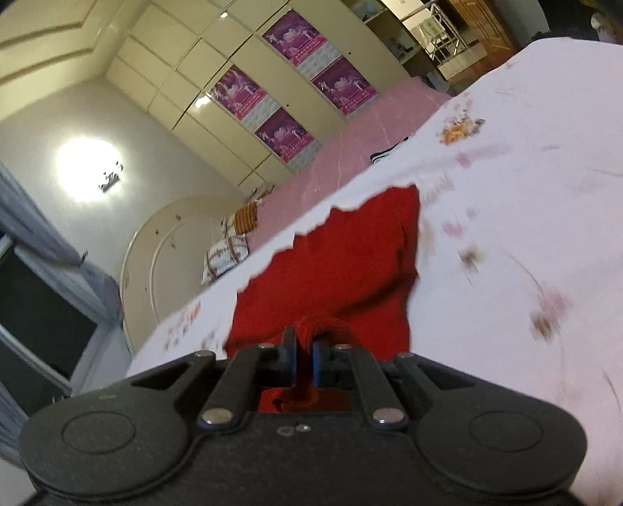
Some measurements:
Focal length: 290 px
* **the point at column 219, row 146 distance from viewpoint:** 2.6 m
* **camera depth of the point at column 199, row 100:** 2.3 m
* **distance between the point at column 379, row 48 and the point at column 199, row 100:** 1.7 m
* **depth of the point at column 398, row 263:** 0.3 m
